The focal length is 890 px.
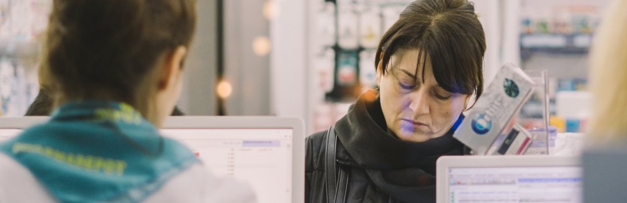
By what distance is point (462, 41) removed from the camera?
80.1 inches

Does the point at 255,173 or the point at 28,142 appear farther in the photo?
the point at 255,173

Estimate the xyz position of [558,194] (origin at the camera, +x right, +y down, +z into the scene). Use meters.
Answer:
(0.45, 0.17, 1.59)

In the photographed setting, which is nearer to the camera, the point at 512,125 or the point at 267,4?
the point at 512,125

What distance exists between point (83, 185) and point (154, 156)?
103 mm

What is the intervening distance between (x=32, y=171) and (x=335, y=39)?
4.23m

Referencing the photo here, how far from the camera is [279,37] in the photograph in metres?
5.49

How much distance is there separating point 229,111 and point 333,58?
866 mm

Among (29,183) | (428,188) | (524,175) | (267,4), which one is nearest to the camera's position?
(29,183)

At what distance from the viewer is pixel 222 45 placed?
579cm

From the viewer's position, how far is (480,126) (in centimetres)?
168

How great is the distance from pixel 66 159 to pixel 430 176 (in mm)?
1007

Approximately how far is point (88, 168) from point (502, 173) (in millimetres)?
761

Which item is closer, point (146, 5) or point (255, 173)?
point (146, 5)

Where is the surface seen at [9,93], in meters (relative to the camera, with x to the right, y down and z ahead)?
(-1.35, -0.03, 4.11)

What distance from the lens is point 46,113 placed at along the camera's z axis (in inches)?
99.7

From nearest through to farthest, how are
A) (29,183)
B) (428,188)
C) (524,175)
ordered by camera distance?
1. (29,183)
2. (524,175)
3. (428,188)

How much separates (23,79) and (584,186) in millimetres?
3720

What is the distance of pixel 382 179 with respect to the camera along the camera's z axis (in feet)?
6.57

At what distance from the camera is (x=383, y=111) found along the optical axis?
2162 millimetres

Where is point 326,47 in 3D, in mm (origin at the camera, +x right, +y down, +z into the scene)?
(81, -325, 5364)

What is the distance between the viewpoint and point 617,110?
104 cm

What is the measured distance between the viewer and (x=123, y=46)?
1.20 m
